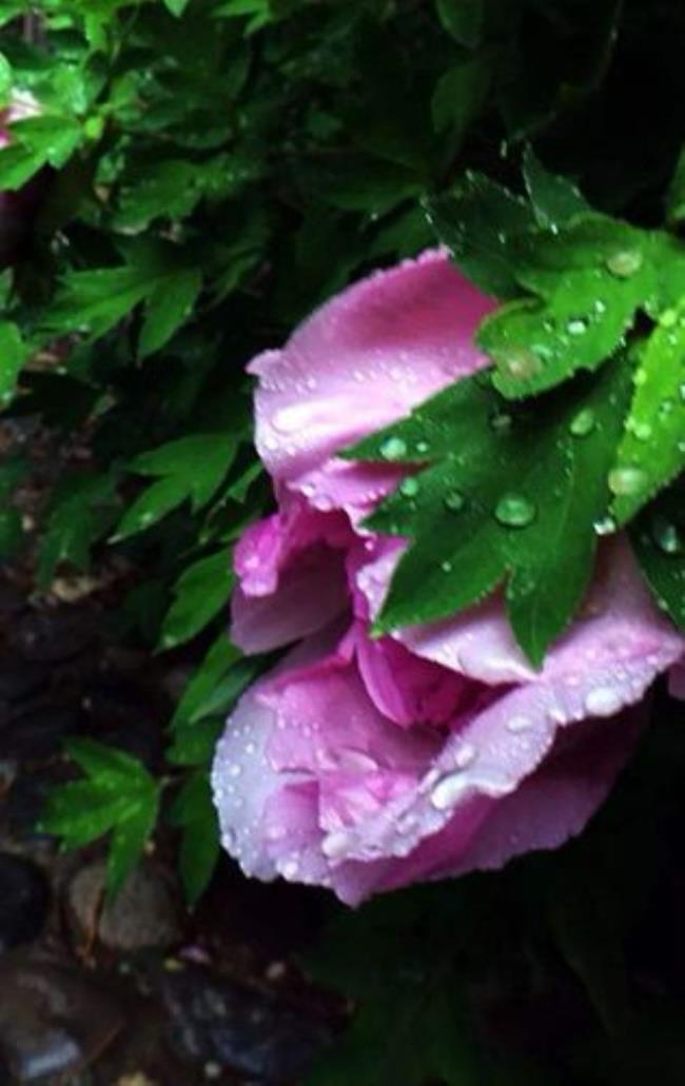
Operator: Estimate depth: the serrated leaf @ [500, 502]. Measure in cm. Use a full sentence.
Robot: From where the picture was taken, the serrated leaf @ [500, 502] is about 62.0 cm away.
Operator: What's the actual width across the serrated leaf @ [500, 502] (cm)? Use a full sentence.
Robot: Measured across, the serrated leaf @ [500, 502] comes to 6.0 cm.
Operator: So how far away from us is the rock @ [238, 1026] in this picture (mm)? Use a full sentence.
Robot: Relative to the camera, the rock @ [238, 1026] sits at a depth of 1105 mm.
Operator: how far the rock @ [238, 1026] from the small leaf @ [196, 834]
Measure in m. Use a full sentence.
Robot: Measured in 3D, the distance from the rock @ [238, 1026] to the small leaf @ [196, 834] is 0.186 m.
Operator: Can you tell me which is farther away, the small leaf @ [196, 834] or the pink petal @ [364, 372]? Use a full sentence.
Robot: Of the small leaf @ [196, 834] and the pink petal @ [364, 372], the one with the larger depth is the small leaf.
